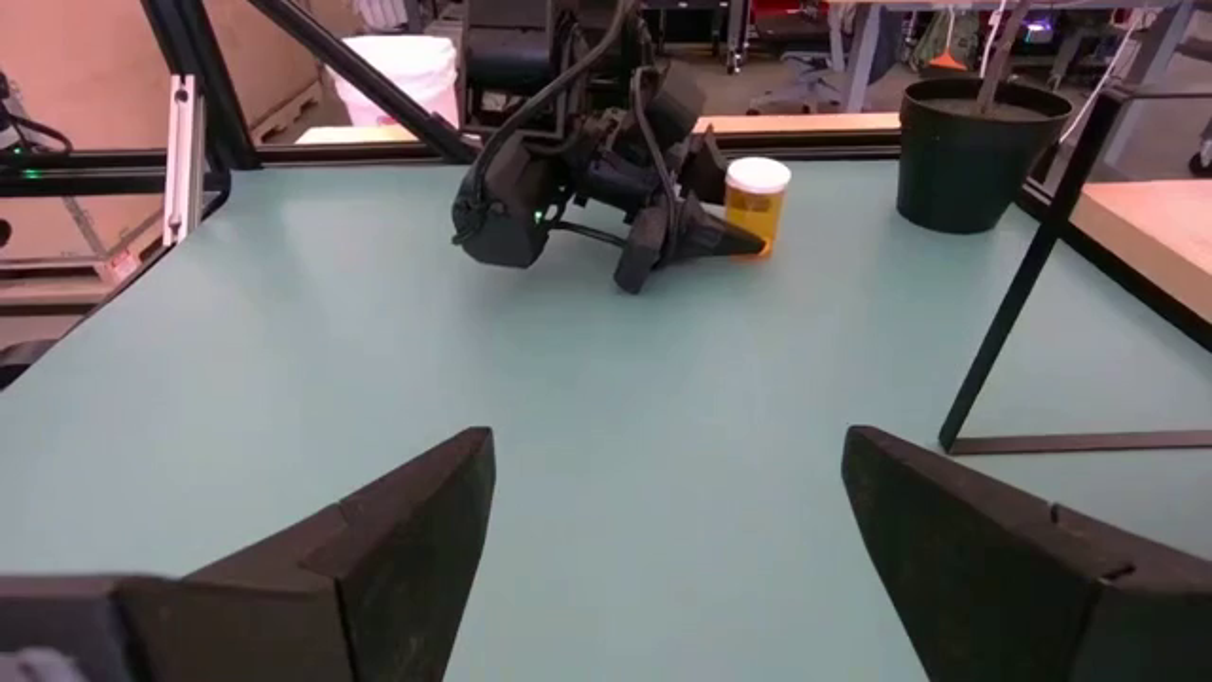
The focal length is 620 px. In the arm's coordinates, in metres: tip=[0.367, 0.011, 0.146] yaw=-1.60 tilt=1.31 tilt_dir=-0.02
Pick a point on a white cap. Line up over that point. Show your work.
White cap: at (760, 177)
Spot straight below the gripper: below the picture
Offset right in the picture ~ 0.092 m
Offset up in the picture ~ 0.340 m
Picture right, in the arm's axes = (cos(yaw), sin(yaw)) = (cos(-1.60), sin(-1.60)) = (-0.029, -1.000)
Picture up, in the arm's axes = (-sin(yaw), cos(yaw)) = (1.000, -0.029)
Move = offset right * picture right + offset up * picture up = 0.092 * (-0.029, -1.000) + 0.340 * (1.000, -0.029) = (0.337, -0.102) m
New position = tip + move = (0.367, 0.011) + (0.337, -0.102) = (0.704, -0.091) m
Length of the move = sqrt(0.337**2 + (-0.102)**2) = 0.352 m
Already lined up (within 0.02 m)? 0.352 >= 0.02, so no
